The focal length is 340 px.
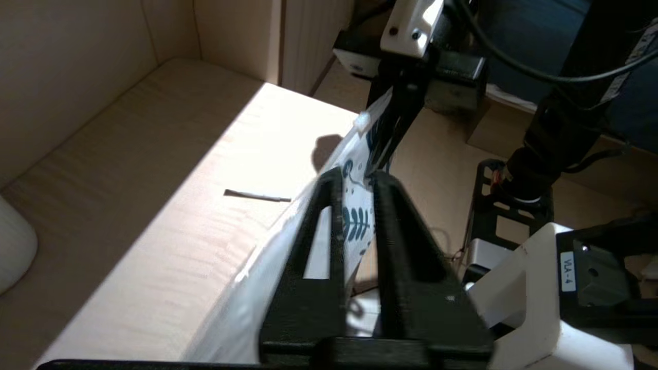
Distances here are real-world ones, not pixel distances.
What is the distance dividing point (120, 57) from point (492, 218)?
0.635 m

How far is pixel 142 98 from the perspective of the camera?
437 millimetres

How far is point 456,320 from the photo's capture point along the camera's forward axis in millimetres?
72

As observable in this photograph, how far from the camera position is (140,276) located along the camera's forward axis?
30.3 cm

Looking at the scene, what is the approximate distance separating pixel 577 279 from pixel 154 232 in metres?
0.389

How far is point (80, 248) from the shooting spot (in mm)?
310

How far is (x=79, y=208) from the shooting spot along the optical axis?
33.3 cm

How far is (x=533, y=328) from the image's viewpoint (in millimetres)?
308

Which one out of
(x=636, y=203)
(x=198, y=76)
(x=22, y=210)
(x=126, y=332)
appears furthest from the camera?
(x=636, y=203)

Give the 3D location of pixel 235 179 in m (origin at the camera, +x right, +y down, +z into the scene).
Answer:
(-0.107, -0.013, 0.383)

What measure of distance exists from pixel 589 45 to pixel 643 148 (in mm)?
1281

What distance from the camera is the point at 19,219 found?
0.292 m

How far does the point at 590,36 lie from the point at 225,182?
1.435ft

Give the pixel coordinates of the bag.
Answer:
[231,308]

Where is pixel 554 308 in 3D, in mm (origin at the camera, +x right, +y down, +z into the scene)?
(195, 102, 288)

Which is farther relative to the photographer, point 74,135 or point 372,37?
point 74,135

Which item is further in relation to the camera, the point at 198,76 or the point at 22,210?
the point at 198,76

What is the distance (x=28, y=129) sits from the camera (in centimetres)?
33.4
